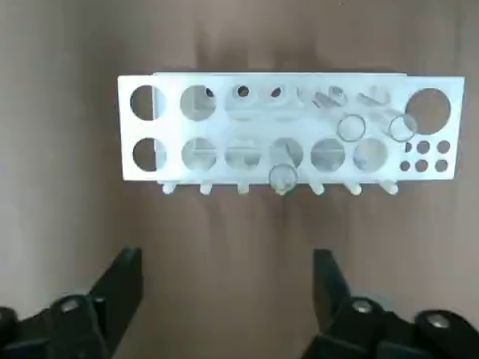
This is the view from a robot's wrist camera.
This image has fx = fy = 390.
How far must the arm move sideways so the gripper is aligned with the rack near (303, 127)?
41 mm right
Tell me whether the hand should shift up or down, as the wrist camera sees it, to point at the rack.
Up
Given the gripper's current pointing direction, how far ahead of the fingertips is the rack?
99 mm
